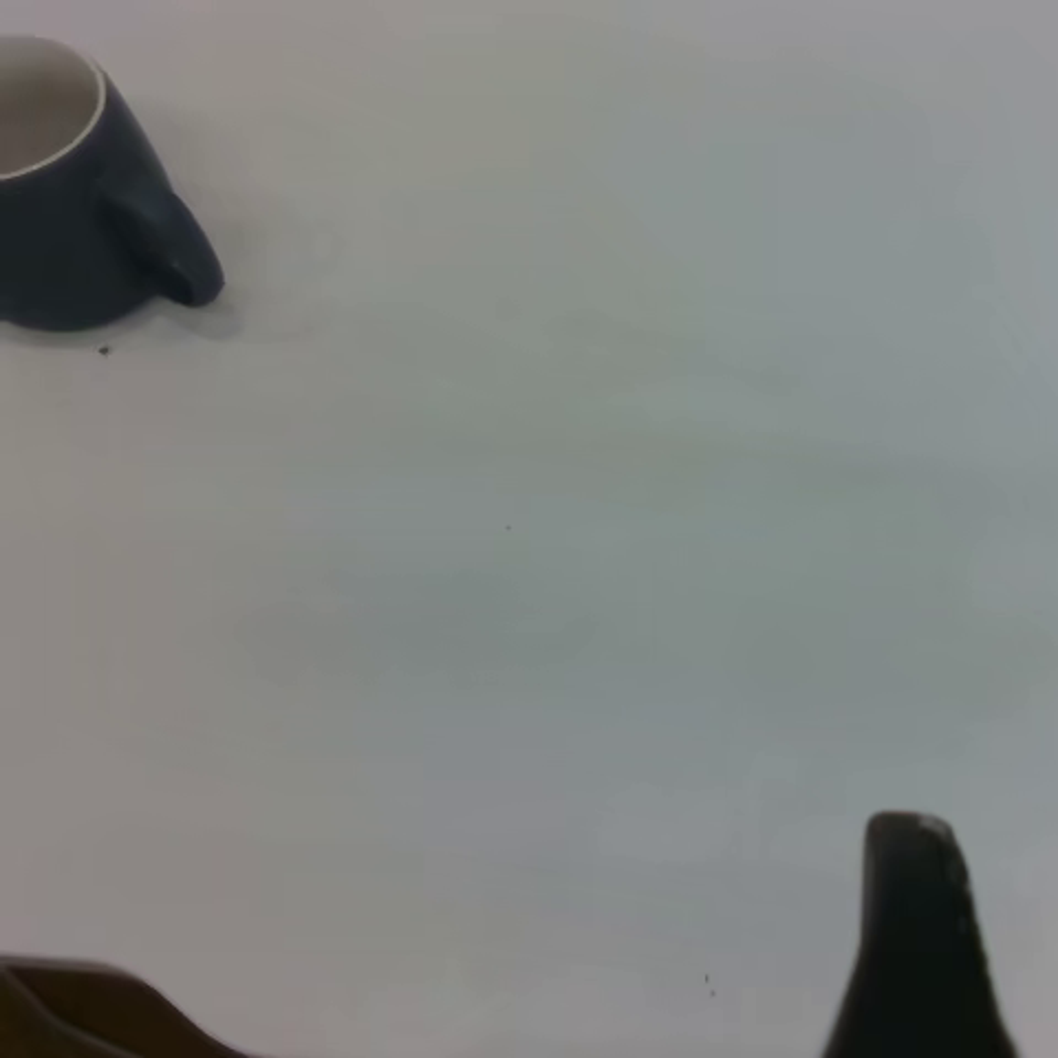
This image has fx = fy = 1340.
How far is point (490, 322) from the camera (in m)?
0.562
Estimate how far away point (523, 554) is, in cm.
51.3
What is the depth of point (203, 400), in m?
0.540
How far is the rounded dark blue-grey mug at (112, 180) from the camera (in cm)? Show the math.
Actual span ≈ 9.5 cm
Opposite edges: (112, 80), (112, 320)
Span in pixels = 320 - 80 = 240 px
Distance = focal length · actual span / span in pixels = 1340 · 9.5 / 240 = 53.0 cm
